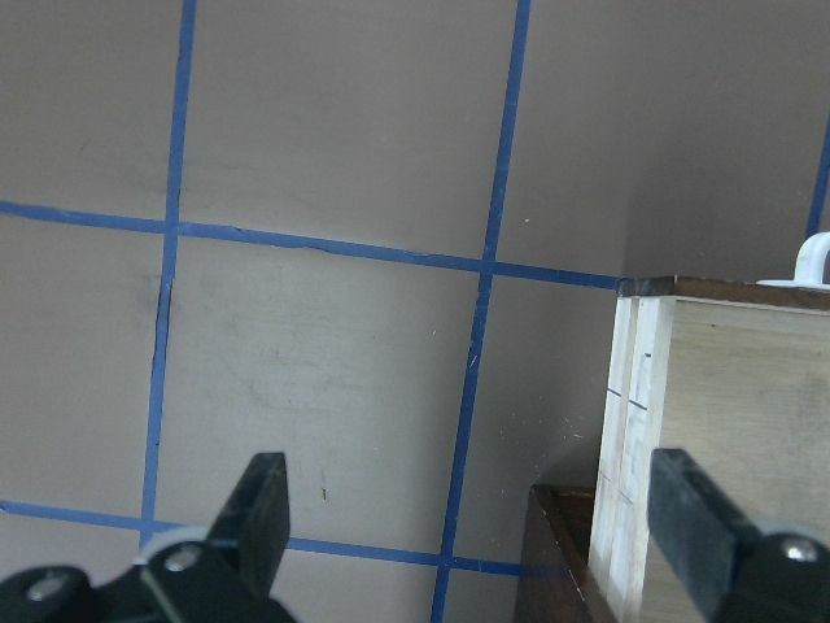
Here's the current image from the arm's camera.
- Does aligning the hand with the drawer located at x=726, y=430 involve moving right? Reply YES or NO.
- YES
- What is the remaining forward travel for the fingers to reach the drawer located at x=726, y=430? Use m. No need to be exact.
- Around 0.17 m to go.
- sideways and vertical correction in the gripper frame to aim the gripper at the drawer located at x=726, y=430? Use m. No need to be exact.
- You'd move 0.15 m to the right and 0.06 m down.
